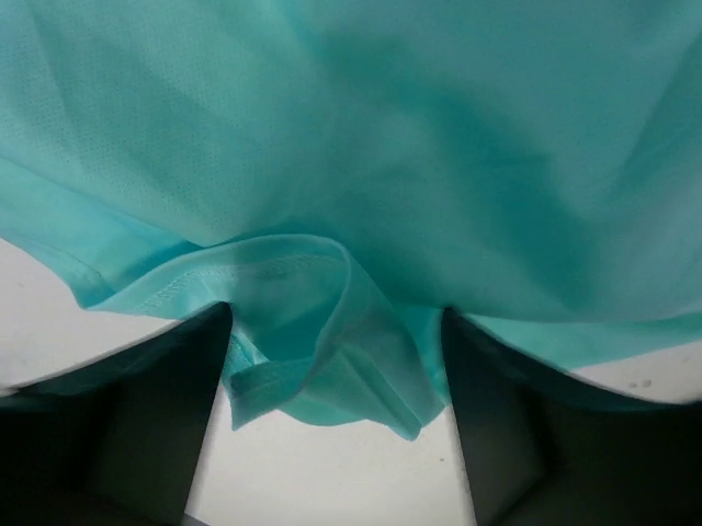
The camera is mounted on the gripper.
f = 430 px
[request] At which pixel can you see the t-shirt, and how far away, in centimeters?
[reply] (x=439, y=143), 13.1 cm
